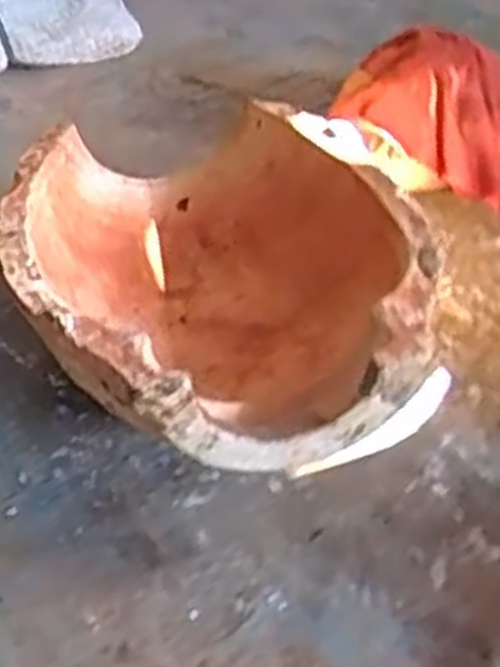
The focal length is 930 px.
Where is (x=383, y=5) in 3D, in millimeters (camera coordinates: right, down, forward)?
(168, -412, 1151)

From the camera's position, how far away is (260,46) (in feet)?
3.610

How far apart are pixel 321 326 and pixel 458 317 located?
13.6 centimetres

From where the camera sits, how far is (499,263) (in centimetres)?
83.2

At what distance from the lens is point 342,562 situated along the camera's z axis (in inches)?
24.48

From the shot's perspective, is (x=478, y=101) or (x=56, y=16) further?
(x=56, y=16)

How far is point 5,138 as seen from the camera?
92.9 cm

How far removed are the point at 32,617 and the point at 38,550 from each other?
0.049m

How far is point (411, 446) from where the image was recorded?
0.684 metres

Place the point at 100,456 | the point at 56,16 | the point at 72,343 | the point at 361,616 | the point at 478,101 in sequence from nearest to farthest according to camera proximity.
the point at 72,343 < the point at 361,616 < the point at 100,456 < the point at 478,101 < the point at 56,16

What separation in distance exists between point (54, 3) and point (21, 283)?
60.7cm

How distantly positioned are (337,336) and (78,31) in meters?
0.554

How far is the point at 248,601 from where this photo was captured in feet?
1.966

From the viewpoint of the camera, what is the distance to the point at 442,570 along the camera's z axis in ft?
2.038

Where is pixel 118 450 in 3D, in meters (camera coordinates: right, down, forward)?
(-0.094, 0.083, 0.669)

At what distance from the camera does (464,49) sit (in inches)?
32.94

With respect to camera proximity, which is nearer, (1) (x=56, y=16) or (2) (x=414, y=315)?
(2) (x=414, y=315)

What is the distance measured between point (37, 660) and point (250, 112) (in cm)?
45.4

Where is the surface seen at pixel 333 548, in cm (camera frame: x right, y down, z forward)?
(5.4, 14.0, 62.8)

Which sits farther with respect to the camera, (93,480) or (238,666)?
(93,480)

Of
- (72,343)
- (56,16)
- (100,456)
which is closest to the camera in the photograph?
(72,343)

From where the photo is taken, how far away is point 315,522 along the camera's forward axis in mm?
641
